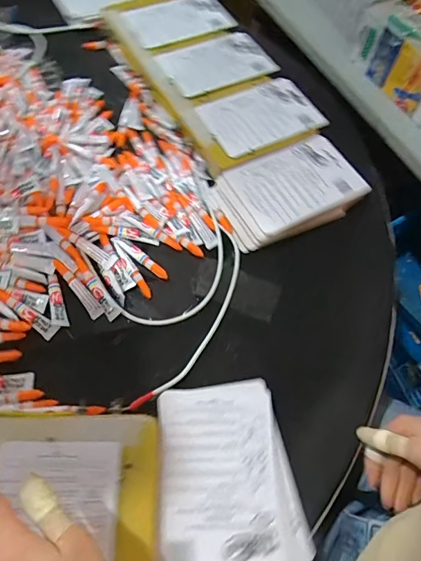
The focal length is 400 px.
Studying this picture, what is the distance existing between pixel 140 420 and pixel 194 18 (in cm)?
69.1

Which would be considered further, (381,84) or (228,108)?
(381,84)

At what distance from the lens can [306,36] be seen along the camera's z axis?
2.579 feet

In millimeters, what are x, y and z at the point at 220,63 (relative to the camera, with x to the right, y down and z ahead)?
(16, -358, 656)

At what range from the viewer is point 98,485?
0.359m

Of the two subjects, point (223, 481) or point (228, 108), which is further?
point (228, 108)

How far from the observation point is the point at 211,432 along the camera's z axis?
40.3 centimetres

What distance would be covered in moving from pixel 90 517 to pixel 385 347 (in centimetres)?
35.7

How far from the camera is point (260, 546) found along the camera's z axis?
0.364 m

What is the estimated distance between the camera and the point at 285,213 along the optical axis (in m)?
0.531

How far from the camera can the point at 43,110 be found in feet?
1.998

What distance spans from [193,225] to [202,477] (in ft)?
0.977

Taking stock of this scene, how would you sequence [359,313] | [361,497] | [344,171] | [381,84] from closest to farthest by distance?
[361,497]
[359,313]
[344,171]
[381,84]

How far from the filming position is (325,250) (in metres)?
0.543

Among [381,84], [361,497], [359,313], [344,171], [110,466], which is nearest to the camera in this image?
[110,466]

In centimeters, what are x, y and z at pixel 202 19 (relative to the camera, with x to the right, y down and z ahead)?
(-1.4, -47.1, 71.7)

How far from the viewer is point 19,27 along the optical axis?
2.339 ft

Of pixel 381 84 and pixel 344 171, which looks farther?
pixel 381 84

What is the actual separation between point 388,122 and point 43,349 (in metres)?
0.661

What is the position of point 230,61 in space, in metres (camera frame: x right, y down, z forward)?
(0.033, -0.365, 0.662)

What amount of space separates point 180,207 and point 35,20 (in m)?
0.510

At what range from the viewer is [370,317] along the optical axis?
19.76 inches

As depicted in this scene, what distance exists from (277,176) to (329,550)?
0.446 m
